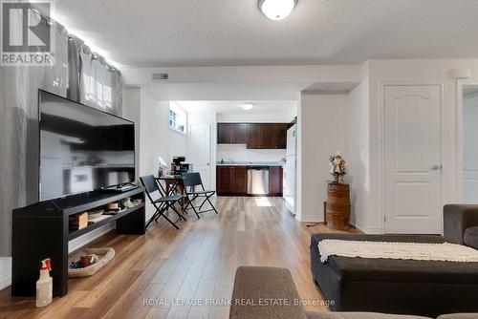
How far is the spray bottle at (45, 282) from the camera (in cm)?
151.1
